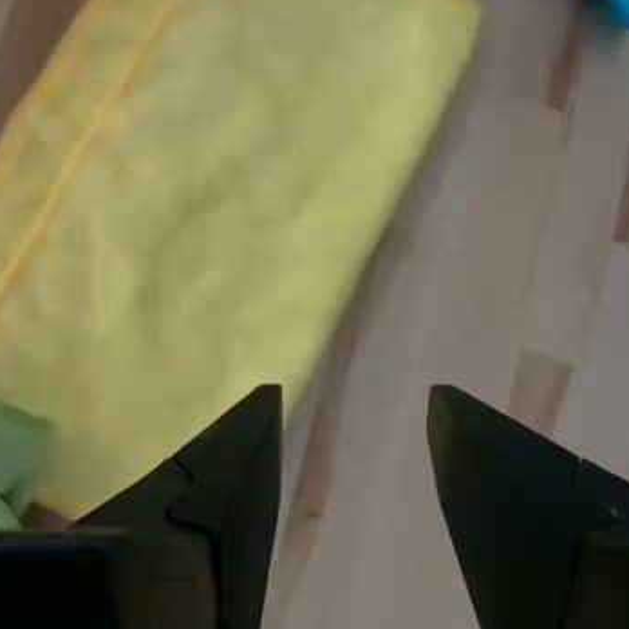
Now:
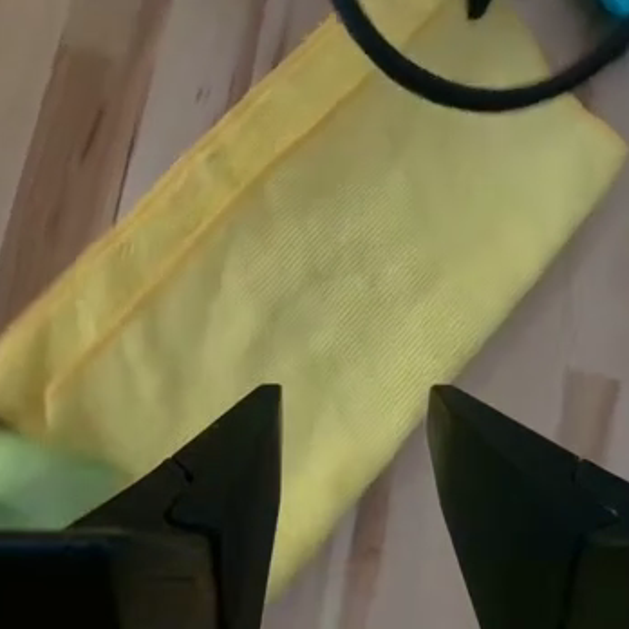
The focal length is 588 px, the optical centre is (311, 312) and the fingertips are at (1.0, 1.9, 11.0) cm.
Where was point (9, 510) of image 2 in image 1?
out of view
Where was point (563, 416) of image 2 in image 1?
[513, 394]
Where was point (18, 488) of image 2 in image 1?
out of view
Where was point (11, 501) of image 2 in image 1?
out of view
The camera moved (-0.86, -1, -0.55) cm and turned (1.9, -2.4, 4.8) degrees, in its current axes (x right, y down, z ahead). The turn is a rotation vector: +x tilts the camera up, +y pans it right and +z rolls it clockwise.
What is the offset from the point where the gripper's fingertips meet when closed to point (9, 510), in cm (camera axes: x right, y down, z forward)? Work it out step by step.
In image 1: out of view, so can't triangulate
Depth by eye: about 21.4 cm
Right of the camera = (x - centre x) * depth / focal length = (9 - 311) * 21.4 / 588 = -11.0 cm
Down from the camera = (y - centre y) * depth / focal length = (510 - 312) * 21.4 / 588 = 7.2 cm
Offset = (right, down, depth) - fingertips = (-11.0, 7.2, 21.4) - (1.0, 1.9, 11.0) = (-12.0, 5.3, 10.4) cm
If I closed now, would that point be between the fingertips? no
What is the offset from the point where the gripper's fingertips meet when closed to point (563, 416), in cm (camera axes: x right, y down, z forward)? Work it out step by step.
In image 1: (513, 394)
Lens distortion: small
With the camera's turn undone = (513, 394) rotated by (-1.9, 2.4, -4.8) degrees = (549, 397)
Shift in y = 397 - 416 = -19 px
Pixels from centre = 397 - 312 = 85 px
Depth = (focal length * move down - pixels from centre * move ahead) / shift = (588 * (-1) - 85 * (-0.55)) / (-19) = (-588 - (-46.75)) / (-19) = -541.25 / (-19) = 28.5 cm
Right of the camera = (x - centre x) * depth / focal length = (563 - 311) * 28.5 / 588 = 12.2 cm
Down from the camera = (y - centre y) * depth / focal length = (416 - 312) * 28.5 / 588 = 5.0 cm
Offset = (right, down, depth) - fingertips = (12.2, 5.0, 28.5) - (1.0, 1.9, 11.0) = (11.2, 3.1, 17.5) cm
If I closed now, would that point be between the fingertips? no
